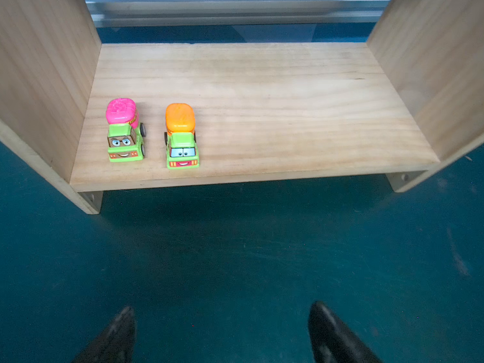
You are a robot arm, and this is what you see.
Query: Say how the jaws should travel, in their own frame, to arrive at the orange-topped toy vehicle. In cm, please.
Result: 3.2 to the left; 3.9 up; 12.1 forward
